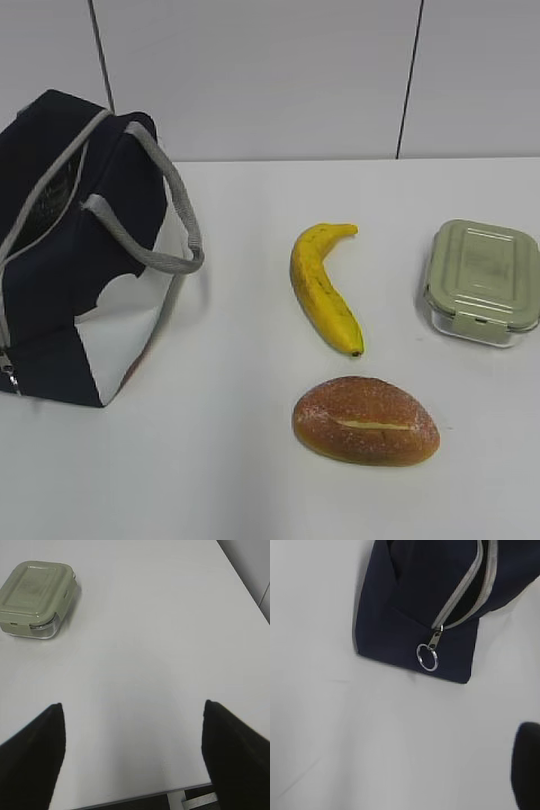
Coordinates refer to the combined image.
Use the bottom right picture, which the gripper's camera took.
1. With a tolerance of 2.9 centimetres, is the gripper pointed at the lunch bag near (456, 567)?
no
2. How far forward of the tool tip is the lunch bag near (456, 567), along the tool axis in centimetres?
around 23.2 centimetres
